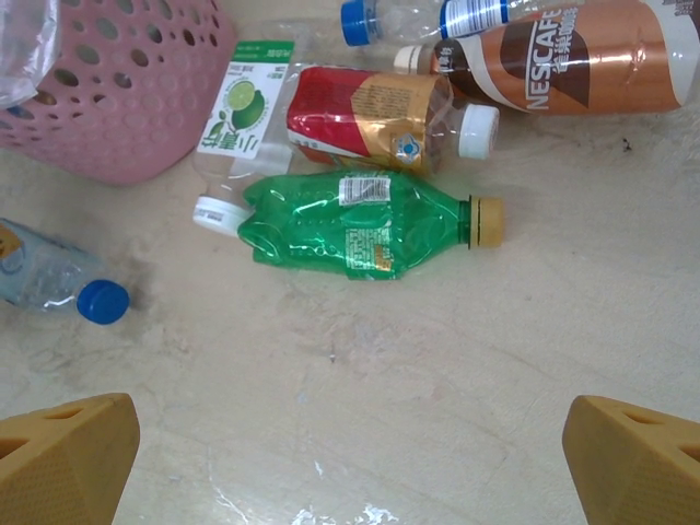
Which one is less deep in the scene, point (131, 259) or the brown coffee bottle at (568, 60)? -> brown coffee bottle at (568, 60)
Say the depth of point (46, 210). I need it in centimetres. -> 41.4
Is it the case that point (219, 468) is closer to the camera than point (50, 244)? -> Yes
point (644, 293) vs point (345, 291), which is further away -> point (345, 291)
